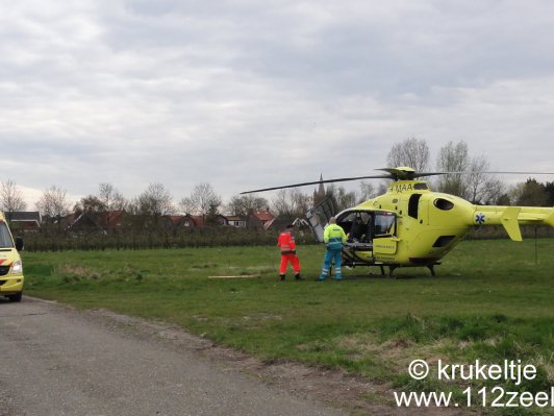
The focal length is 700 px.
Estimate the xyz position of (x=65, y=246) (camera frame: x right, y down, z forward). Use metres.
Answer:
(-15.84, 2.89, 51.67)

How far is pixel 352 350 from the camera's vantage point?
9.13 meters

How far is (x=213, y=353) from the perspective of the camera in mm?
9743

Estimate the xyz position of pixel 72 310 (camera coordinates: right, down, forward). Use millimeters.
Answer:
(-4504, 2250, 15227)

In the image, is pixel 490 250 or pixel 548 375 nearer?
pixel 548 375

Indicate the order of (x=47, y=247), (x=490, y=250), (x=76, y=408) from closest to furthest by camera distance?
(x=76, y=408)
(x=490, y=250)
(x=47, y=247)

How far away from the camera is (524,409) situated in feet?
20.8

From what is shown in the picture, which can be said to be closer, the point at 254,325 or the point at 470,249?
the point at 254,325

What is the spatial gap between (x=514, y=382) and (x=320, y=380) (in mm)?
2045

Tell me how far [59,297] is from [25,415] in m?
12.4

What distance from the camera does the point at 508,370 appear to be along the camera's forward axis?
7.36 m

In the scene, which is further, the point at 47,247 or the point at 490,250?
the point at 47,247

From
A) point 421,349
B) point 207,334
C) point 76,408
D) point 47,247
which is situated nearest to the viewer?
point 76,408

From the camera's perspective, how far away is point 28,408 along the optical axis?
6822mm

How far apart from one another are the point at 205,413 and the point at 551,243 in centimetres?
4788

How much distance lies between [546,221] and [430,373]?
13.7 meters

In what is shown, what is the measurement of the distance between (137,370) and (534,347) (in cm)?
461

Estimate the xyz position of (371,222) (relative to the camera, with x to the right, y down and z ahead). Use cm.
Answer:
(312, 49, 2376)

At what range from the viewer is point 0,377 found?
27.0ft

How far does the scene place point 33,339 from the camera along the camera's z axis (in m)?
11.1

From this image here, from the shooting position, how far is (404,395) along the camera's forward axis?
7088 millimetres

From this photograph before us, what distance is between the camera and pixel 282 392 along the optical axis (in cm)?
742

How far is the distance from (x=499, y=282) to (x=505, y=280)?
0.36m
